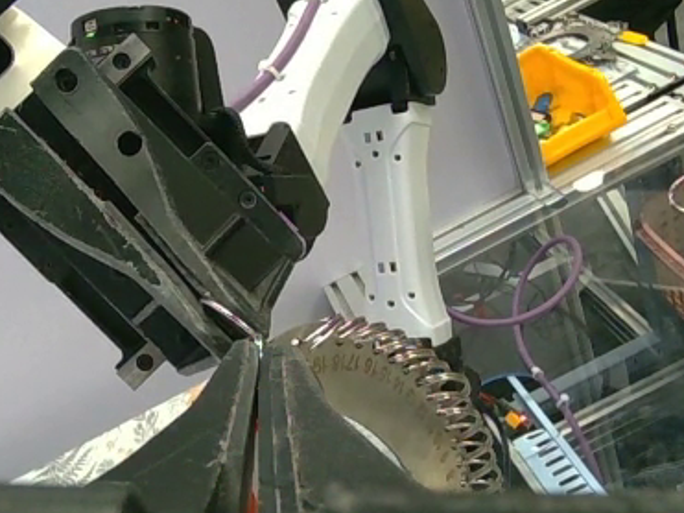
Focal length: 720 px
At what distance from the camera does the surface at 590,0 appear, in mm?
1286 mm
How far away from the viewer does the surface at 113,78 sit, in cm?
23.6 cm
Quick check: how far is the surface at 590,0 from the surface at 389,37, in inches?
35.0 in
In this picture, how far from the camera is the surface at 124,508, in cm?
3.3 cm
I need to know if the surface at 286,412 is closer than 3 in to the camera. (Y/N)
N
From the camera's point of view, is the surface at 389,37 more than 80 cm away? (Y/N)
N
